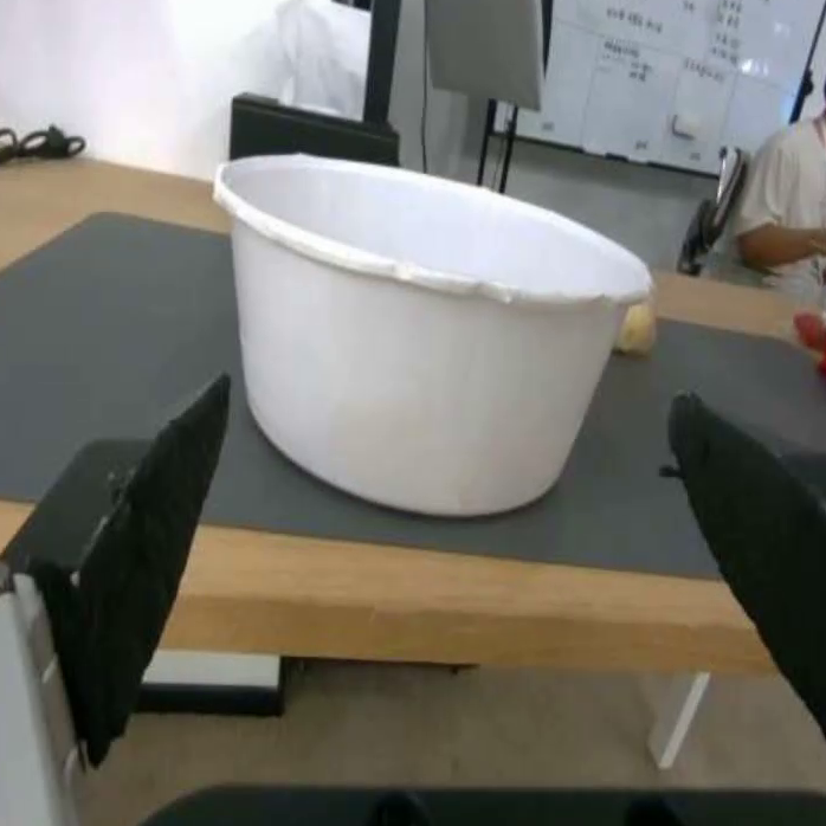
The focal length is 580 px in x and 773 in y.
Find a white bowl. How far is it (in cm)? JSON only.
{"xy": [428, 320], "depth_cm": 23.0}
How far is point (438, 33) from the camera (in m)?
1.897
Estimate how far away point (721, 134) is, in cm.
294.5
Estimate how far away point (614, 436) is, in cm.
39.1
